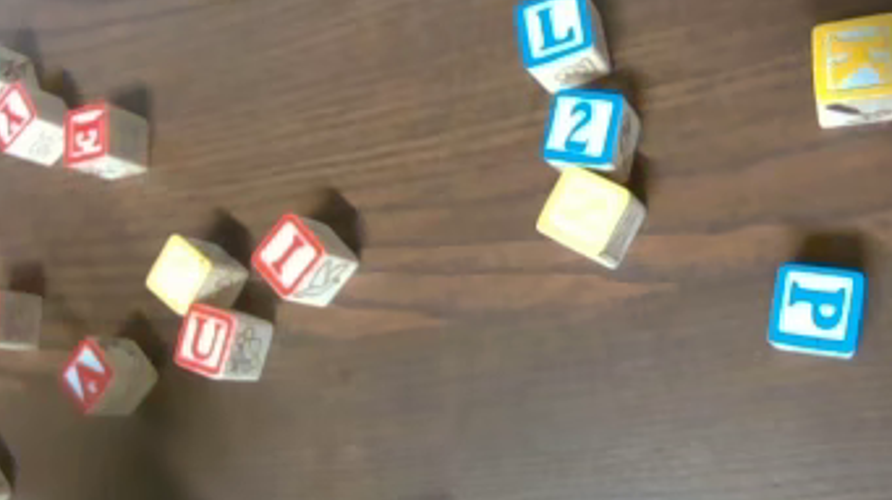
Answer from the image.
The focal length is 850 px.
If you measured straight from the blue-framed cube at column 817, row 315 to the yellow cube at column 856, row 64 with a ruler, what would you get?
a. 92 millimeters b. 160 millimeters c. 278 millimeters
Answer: a
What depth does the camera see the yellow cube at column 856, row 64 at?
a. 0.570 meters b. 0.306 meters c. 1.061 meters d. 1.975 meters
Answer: b
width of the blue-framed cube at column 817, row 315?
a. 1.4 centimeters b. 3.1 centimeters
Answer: b
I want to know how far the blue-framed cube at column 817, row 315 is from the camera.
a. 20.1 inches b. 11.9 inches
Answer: b
